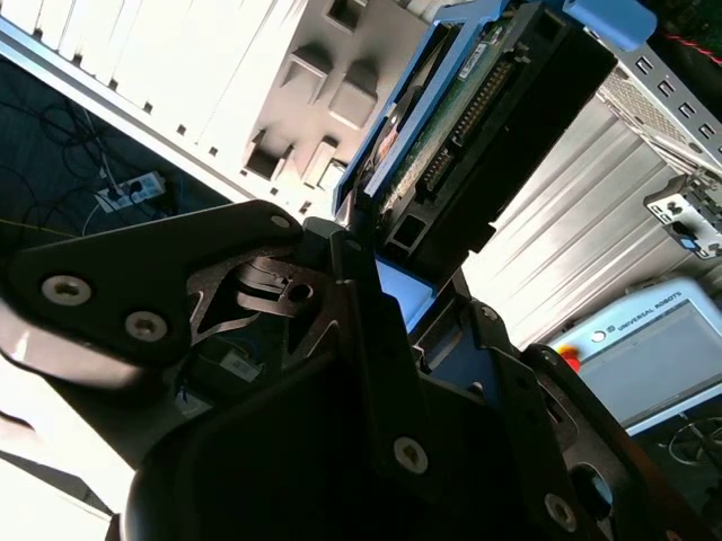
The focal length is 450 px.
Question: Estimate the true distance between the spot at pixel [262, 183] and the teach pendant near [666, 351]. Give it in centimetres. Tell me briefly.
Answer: Just about 55.1 cm.

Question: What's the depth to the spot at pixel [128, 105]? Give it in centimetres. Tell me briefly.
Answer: That's 47.6 cm.

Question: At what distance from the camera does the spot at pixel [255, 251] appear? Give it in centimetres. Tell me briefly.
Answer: That's 10.0 cm.

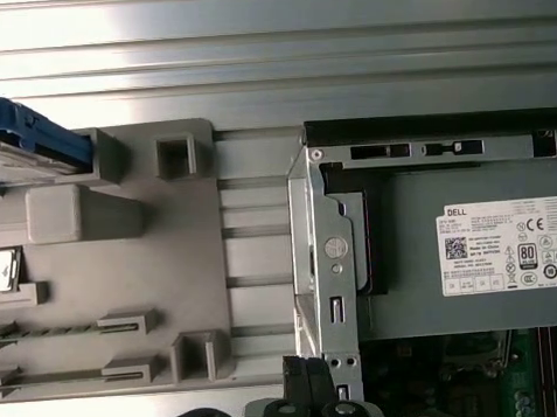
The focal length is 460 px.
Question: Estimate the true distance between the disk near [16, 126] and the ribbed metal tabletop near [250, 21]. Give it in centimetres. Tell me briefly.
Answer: Just about 22.0 cm.

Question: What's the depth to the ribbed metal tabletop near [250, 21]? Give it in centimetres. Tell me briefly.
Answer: That's 38.0 cm.

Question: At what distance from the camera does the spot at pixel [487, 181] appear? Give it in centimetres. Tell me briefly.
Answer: That's 21.9 cm.

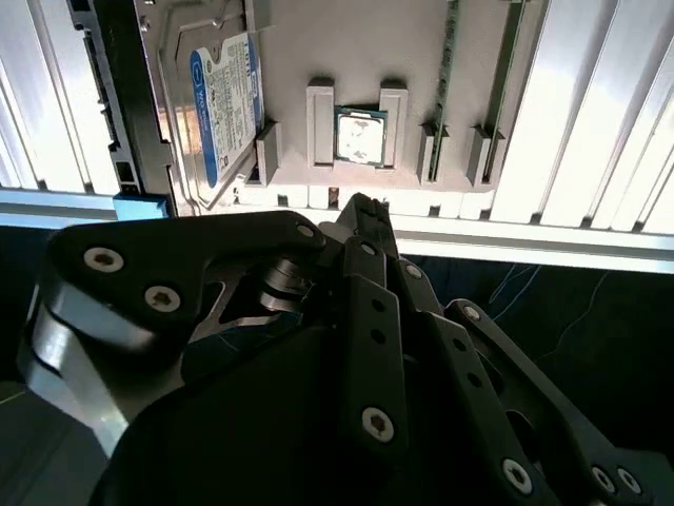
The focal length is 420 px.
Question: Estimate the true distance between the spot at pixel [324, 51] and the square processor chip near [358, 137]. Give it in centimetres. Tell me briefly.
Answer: Just about 5.8 cm.

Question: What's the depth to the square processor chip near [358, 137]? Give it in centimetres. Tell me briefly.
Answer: That's 28.3 cm.

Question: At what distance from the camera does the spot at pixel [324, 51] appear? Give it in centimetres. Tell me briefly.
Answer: That's 26.4 cm.

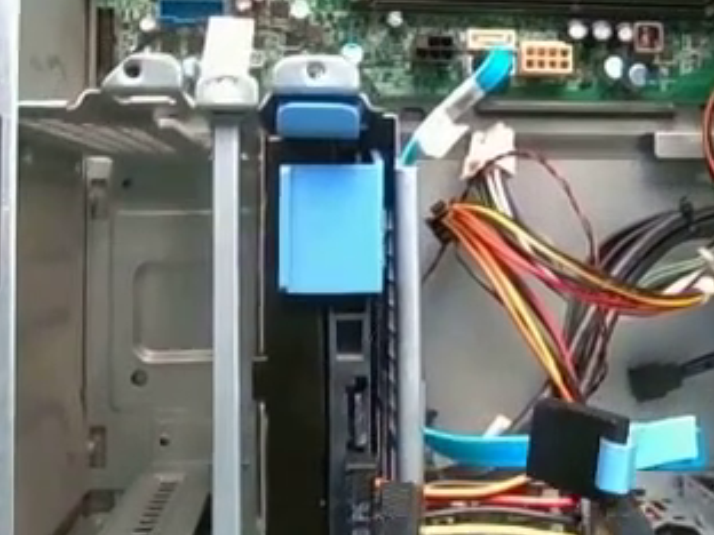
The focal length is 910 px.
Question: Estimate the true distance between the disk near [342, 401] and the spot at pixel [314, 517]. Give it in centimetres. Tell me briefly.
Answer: Just about 2.4 cm.

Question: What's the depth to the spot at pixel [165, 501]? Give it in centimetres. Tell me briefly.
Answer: That's 30.0 cm.

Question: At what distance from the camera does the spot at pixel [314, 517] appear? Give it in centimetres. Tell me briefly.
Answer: That's 19.2 cm.

